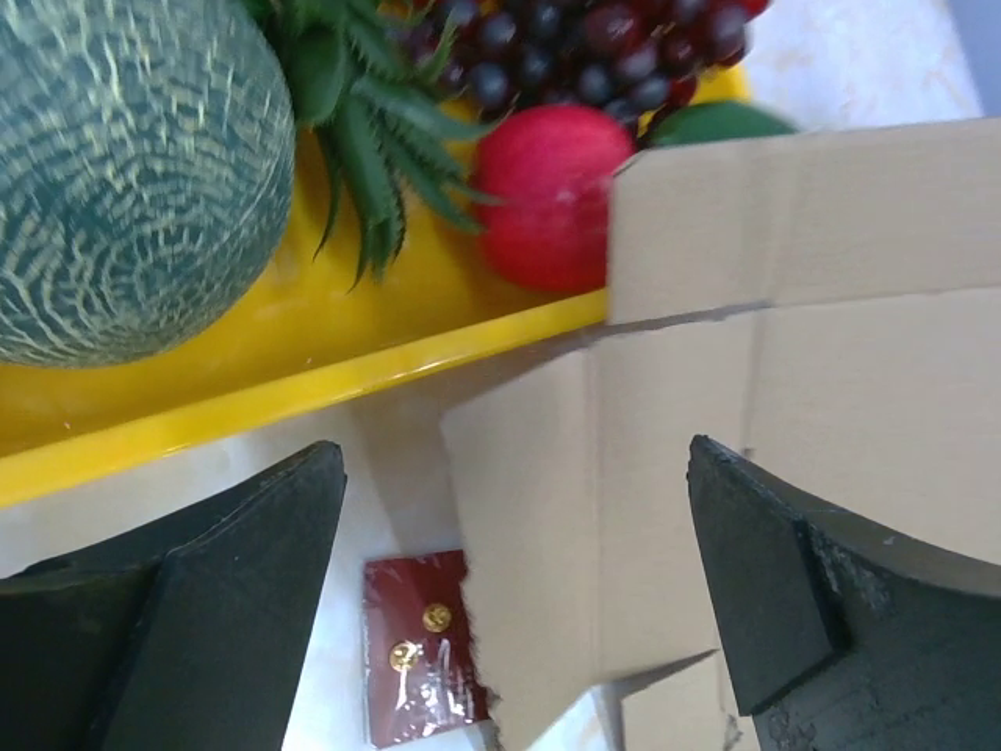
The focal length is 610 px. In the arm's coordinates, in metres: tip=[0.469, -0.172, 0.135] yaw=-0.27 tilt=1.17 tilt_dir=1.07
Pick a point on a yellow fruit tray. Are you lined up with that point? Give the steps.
Yellow fruit tray: pixel (310, 343)
Going straight down, the gripper lands at: (377, 484)
Error right in the picture ≈ -0.032 m
Error up in the picture ≈ 0.053 m
Picture right, in the arm's axes = (cos(yaw), sin(yaw)) = (cos(-0.27), sin(-0.27)) = (0.964, -0.267)
Picture up, in the arm's axes = (-sin(yaw), cos(yaw)) = (0.267, 0.964)
Move = error right * picture right + error up * picture up = -0.032 * (0.964, -0.267) + 0.053 * (0.267, 0.964) = (-0.017, 0.060) m
New position = tip + move = (0.469, -0.172) + (-0.017, 0.060) = (0.452, -0.112) m
Length of the move = sqrt((-0.017)^2 + 0.060^2) = 0.062 m
Lined up (within 0.02 m)? 0.062 >= 0.02, so no
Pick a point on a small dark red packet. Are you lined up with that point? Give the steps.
Small dark red packet: pixel (426, 692)
Going straight down, the gripper lands at: (377, 484)
Error right in the picture ≈ 0.024 m
Error up in the picture ≈ -0.083 m
Picture right, in the arm's axes = (cos(yaw), sin(yaw)) = (cos(-0.27), sin(-0.27)) = (0.964, -0.267)
Picture up, in the arm's axes = (-sin(yaw), cos(yaw)) = (0.267, 0.964)
Move = error right * picture right + error up * picture up = 0.024 * (0.964, -0.267) + (-0.083) * (0.267, 0.964) = (0.001, -0.086) m
New position = tip + move = (0.469, -0.172) + (0.001, -0.086) = (0.470, -0.258) m
Length of the move = sqrt(0.001^2 + (-0.086)^2) = 0.086 m
Lined up (within 0.02 m)? 0.086 >= 0.02, so no
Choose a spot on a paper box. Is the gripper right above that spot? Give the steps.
Paper box: pixel (807, 296)
Going straight down, the gripper lands at: (377, 484)
Error right in the picture ≈ 0.110 m
Error up in the picture ≈ 0.059 m
Picture right, in the arm's axes = (cos(yaw), sin(yaw)) = (cos(-0.27), sin(-0.27)) = (0.964, -0.267)
Picture up, in the arm's axes = (-sin(yaw), cos(yaw)) = (0.267, 0.964)
Move = error right * picture right + error up * picture up = 0.110 * (0.964, -0.267) + 0.059 * (0.267, 0.964) = (0.122, 0.028) m
New position = tip + move = (0.469, -0.172) + (0.122, 0.028) = (0.591, -0.144) m
Length of the move = sqrt(0.122^2 + 0.028^2) = 0.125 m
Lined up (within 0.02 m)? 0.125 >= 0.02, so no
